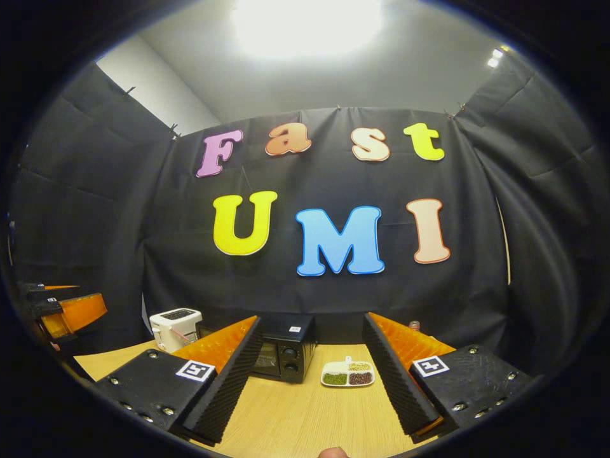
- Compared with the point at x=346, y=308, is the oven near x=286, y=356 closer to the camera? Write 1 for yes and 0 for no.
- 1
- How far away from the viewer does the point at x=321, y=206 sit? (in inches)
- about 31.2 in
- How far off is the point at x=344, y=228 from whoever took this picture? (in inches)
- about 29.7 in
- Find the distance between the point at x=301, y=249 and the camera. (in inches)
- about 30.3 in
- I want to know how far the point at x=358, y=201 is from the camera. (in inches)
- about 30.5 in
